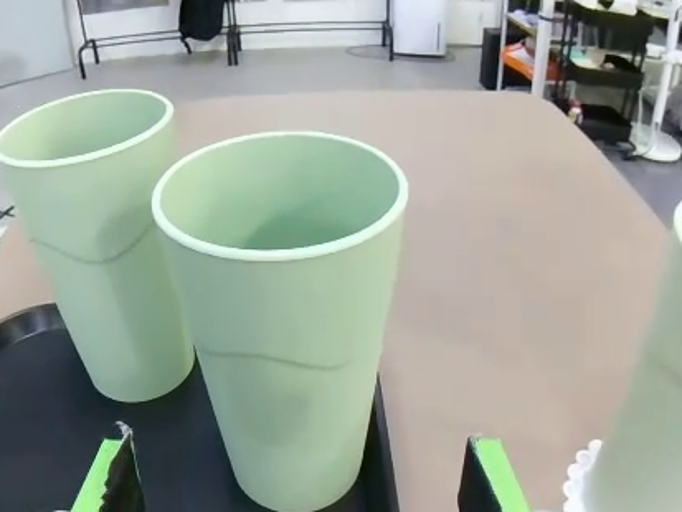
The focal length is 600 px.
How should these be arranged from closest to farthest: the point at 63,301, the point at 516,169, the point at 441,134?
the point at 63,301 → the point at 516,169 → the point at 441,134

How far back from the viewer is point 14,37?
3499 millimetres

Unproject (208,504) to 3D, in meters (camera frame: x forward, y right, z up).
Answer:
(0.270, -0.063, -0.121)

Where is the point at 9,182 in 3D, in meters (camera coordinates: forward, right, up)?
(0.233, -0.144, 0.034)

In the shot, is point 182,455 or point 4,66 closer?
point 182,455

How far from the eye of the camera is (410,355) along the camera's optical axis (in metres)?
0.361

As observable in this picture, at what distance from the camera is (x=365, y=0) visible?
12.369 feet

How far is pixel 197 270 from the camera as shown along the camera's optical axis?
0.177 meters

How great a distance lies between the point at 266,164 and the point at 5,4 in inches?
164.57

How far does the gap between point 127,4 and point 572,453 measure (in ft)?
13.393

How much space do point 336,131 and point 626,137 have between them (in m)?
2.391

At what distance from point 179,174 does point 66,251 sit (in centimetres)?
7.8

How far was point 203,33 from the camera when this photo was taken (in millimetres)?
3558

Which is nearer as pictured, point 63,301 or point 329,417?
point 329,417

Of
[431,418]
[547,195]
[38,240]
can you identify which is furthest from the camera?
[547,195]

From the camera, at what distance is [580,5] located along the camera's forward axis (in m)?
2.271

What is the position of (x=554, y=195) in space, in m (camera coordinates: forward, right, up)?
(0.526, 0.196, 0.056)

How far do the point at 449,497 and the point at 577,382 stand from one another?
0.117 meters

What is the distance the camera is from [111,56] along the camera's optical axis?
12.476ft

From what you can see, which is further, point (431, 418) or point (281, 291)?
point (431, 418)

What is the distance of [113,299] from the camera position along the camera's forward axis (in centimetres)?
27.0

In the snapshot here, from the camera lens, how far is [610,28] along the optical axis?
89.23 inches

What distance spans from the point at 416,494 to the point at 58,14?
4.124 meters
